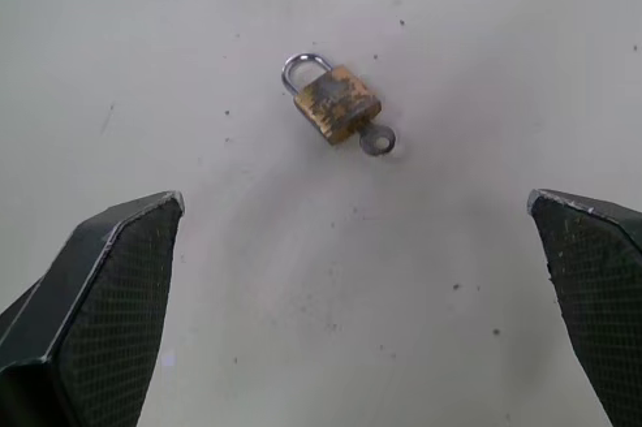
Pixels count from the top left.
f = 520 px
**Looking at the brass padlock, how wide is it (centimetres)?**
2 centimetres

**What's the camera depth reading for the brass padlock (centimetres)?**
18 centimetres

